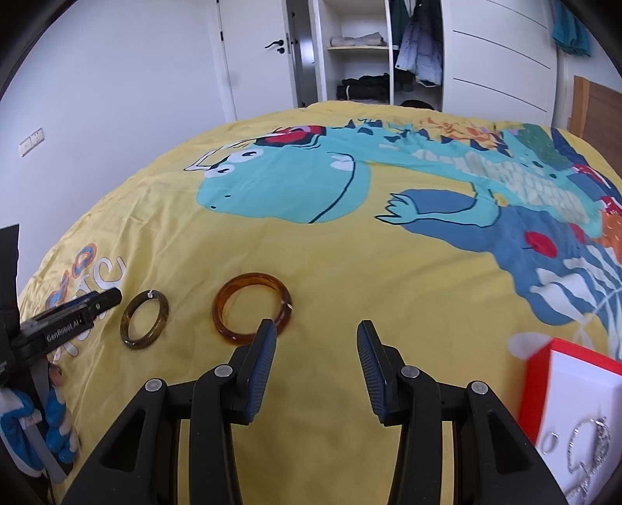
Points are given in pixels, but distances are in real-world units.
distance from the spot at pixel (x=110, y=267) to the spot at pixel (x=136, y=277): 8.0cm.
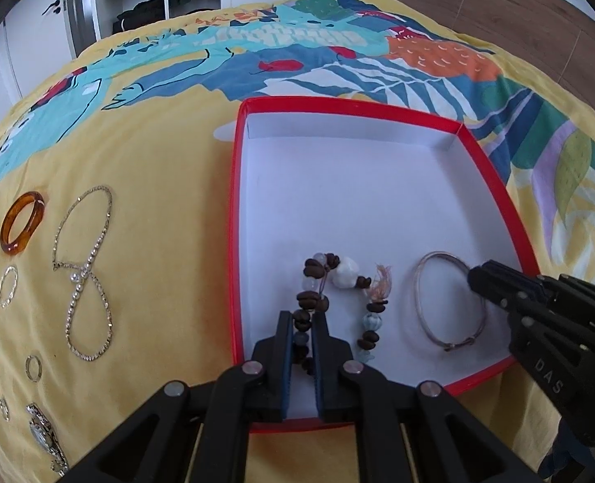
distance from the spot at pixel (x=391, y=341) to the spot at pixel (x=443, y=294): 5.2cm.
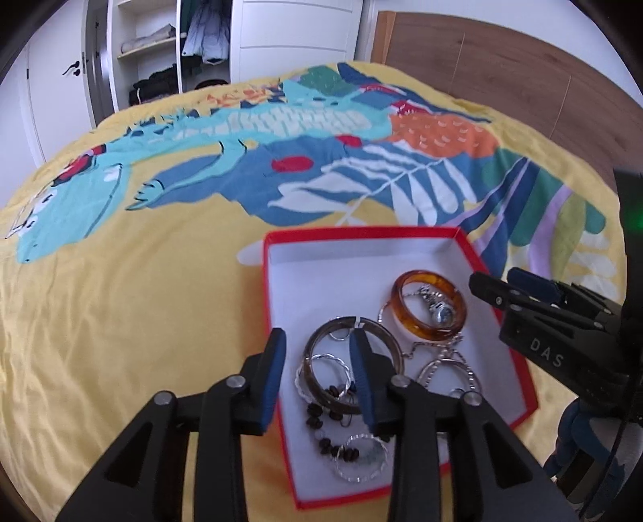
distance from the spot at pixel (x=289, y=88) to the spot at pixel (x=487, y=329): 89.1cm.
